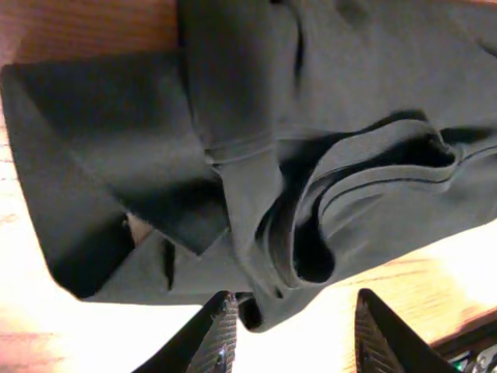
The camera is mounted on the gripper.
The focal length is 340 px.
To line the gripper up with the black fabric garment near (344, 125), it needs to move 3.4 centimeters right.
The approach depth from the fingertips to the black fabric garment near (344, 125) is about 12.3 centimeters.
